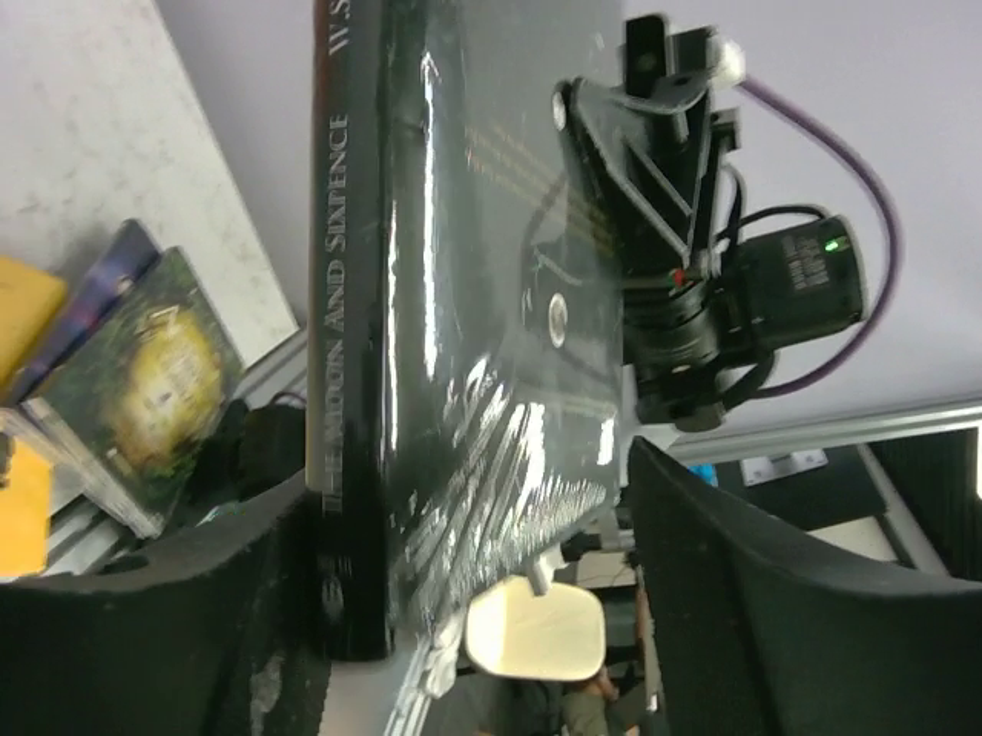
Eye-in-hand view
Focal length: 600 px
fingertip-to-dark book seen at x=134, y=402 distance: 16.8 inches
